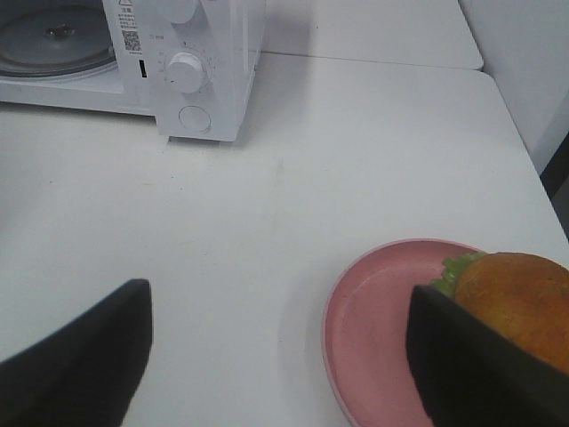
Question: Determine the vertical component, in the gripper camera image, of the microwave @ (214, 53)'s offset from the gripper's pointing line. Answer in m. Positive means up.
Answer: +0.048

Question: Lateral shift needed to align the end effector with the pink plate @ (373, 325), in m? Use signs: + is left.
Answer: -0.079

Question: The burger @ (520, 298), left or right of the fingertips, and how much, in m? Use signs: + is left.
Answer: -0.155

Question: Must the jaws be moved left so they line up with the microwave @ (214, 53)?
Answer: yes

